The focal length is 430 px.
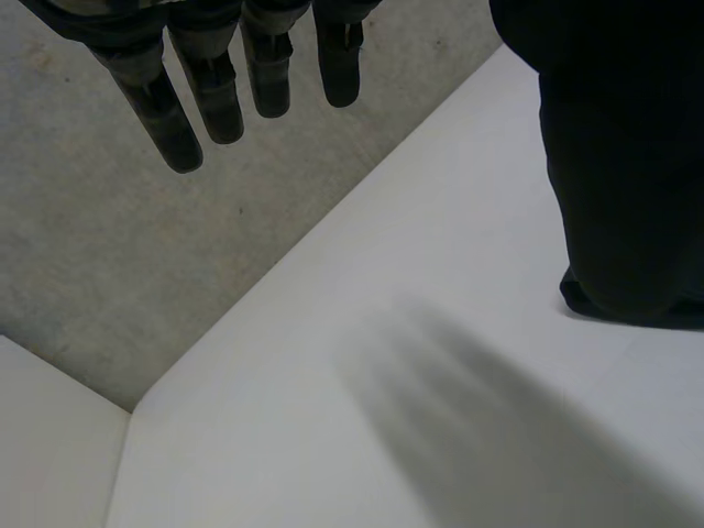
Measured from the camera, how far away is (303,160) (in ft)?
2.248

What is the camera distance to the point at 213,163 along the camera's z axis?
64.3 centimetres

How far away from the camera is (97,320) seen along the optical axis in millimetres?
651

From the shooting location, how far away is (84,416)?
0.602m

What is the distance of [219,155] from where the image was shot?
25.30 inches

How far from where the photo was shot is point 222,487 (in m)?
0.398

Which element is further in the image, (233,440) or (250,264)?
(250,264)

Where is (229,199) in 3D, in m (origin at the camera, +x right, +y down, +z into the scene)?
(-0.190, -0.105, 0.665)

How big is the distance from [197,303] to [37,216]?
24.7 centimetres

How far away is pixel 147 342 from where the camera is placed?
68.4 cm

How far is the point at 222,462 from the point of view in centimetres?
42.6

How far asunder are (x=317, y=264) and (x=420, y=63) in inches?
15.00

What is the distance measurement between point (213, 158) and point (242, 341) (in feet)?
0.900

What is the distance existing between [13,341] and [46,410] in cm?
13.7

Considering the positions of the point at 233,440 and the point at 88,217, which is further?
the point at 88,217

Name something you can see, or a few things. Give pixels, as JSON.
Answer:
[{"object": "shorts", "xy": [633, 165]}]

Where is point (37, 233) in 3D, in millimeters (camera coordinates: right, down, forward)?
(-437, -47, 594)
